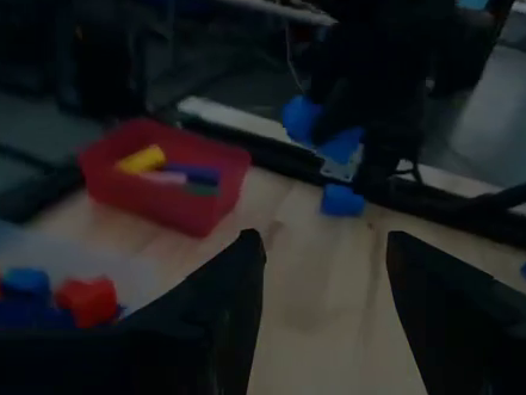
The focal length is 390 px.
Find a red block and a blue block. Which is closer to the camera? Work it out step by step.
Red block: pixel (86, 298), depth ≈ 30.4 cm
Blue block: pixel (344, 203), depth ≈ 54.5 cm
Comparison: 30.4 < 54.5
Answer: red block
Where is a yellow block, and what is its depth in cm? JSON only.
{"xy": [144, 161], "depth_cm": 51.6}
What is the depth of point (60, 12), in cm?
247.9
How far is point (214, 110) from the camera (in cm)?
76.9
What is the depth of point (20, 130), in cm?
219.8
